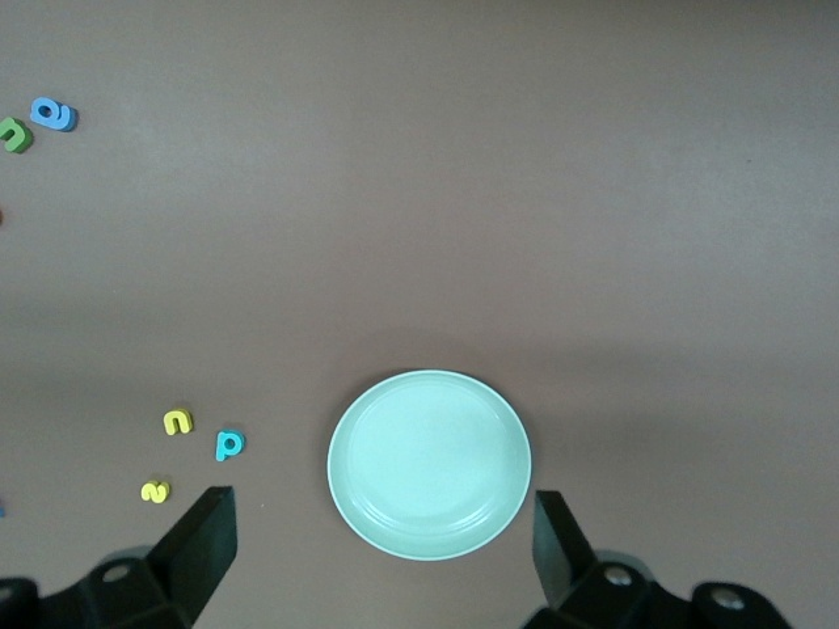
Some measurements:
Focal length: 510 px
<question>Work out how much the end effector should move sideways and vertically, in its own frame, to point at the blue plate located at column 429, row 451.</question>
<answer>0.8 in to the right, then 4.6 in down</answer>
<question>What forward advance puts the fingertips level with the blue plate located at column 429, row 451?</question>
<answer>Roughly 13.3 in</answer>
